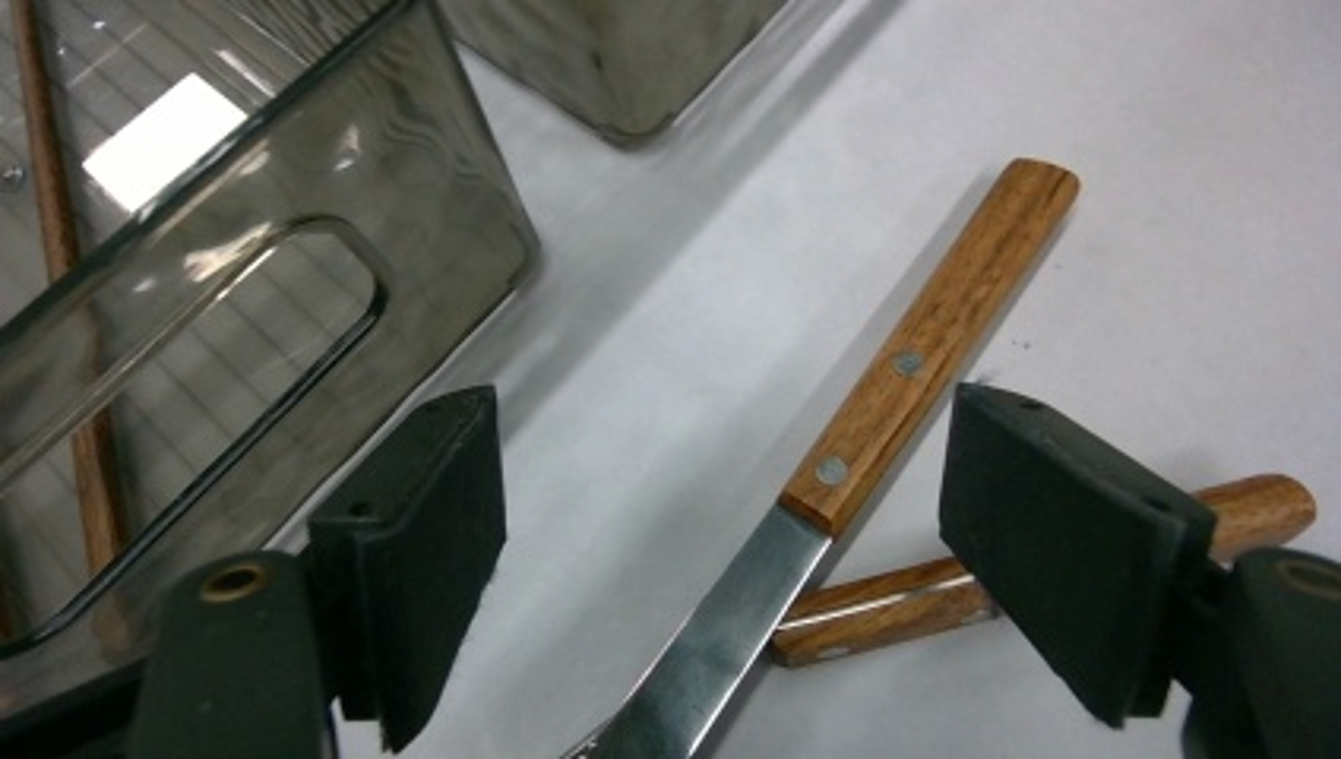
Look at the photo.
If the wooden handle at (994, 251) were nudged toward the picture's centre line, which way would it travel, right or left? left
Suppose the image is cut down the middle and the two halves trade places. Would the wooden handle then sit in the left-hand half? yes
